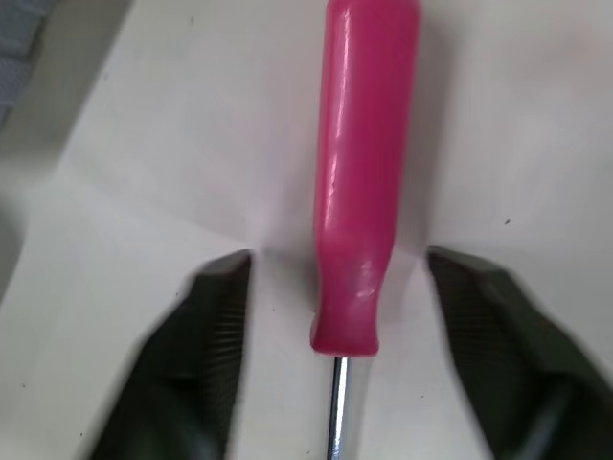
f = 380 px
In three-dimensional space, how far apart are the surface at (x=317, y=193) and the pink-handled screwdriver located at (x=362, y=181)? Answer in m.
0.012 metres.
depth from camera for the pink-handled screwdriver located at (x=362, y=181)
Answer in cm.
8.8 centimetres.
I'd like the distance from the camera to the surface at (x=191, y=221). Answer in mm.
100 millimetres.
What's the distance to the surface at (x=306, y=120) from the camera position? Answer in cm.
8.9 centimetres.
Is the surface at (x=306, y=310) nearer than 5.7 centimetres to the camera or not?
No.
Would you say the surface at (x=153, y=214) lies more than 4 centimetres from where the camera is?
Yes.
